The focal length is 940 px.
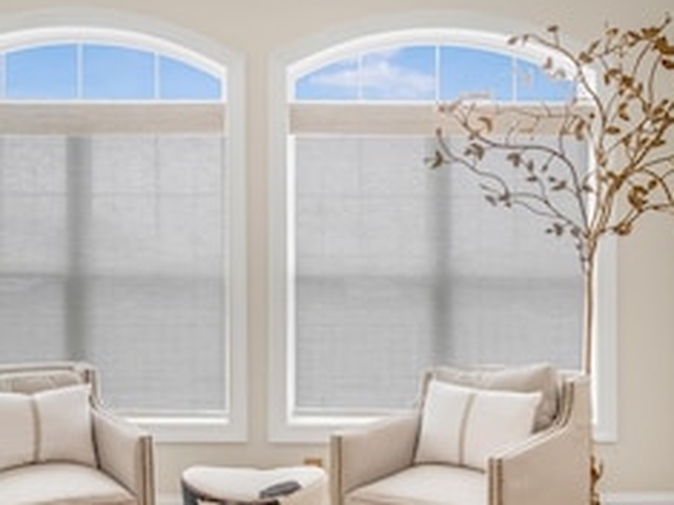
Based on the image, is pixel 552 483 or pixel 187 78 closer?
pixel 552 483

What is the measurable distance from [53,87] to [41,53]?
18 cm

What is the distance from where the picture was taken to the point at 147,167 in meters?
4.30

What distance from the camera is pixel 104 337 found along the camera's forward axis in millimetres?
4320

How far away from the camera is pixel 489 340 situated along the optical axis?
174 inches

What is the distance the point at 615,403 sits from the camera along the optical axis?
4368mm

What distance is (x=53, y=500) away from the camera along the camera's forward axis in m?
2.87

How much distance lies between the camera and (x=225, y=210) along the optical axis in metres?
4.29

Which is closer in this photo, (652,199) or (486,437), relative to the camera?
(486,437)

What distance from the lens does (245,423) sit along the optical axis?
426cm

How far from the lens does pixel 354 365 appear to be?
172 inches

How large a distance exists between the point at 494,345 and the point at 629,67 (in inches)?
54.6

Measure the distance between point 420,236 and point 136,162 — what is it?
135 cm

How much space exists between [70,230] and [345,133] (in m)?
1.34

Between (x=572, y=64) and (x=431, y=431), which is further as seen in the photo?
(x=572, y=64)

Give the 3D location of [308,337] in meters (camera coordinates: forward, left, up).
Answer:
(4.36, 0.14, -0.39)

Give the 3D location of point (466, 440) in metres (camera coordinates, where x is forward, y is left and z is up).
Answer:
(3.34, -0.45, -0.66)

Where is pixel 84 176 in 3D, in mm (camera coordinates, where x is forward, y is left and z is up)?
(4296, 1170, 349)

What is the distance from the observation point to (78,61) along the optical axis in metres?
4.35

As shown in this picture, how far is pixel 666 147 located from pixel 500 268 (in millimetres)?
908

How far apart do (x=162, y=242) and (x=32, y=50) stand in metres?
1.09
